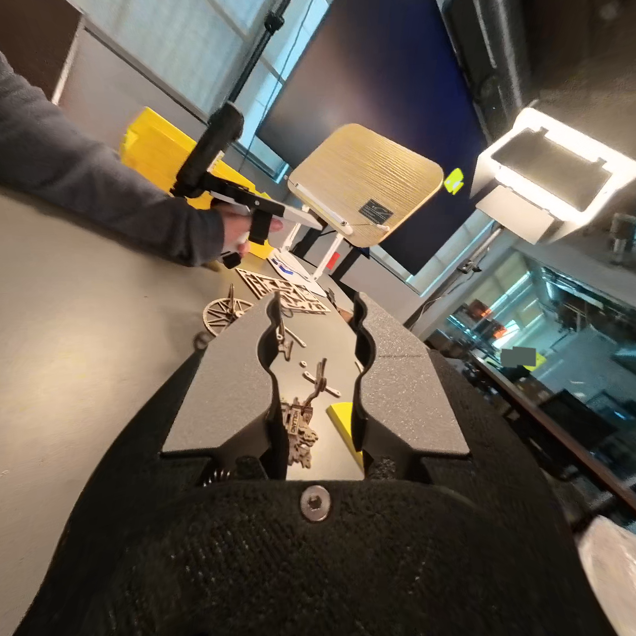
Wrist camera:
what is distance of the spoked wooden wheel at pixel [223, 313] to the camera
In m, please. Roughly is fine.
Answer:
0.26 meters.
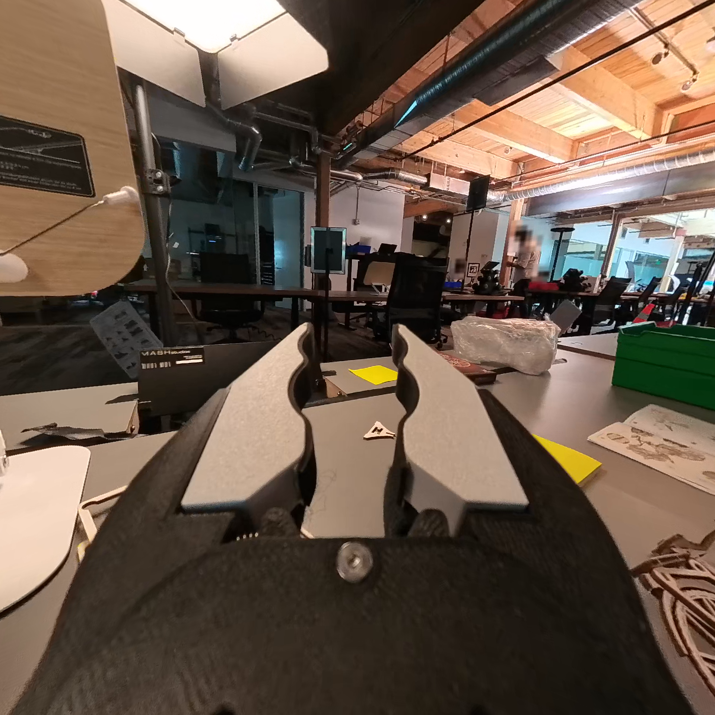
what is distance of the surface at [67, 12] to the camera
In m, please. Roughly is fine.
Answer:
0.19 meters.
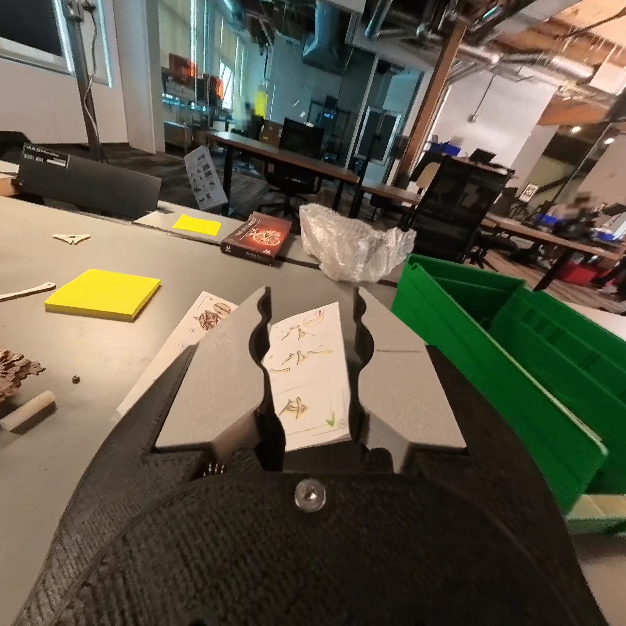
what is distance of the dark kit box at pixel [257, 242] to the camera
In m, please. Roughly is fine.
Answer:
0.49 meters.
